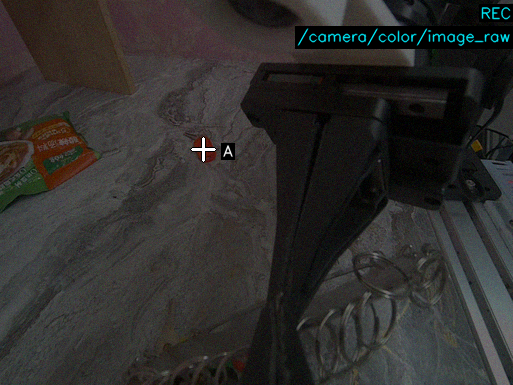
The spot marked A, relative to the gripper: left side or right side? left
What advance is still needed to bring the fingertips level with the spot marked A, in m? 0.269 metres
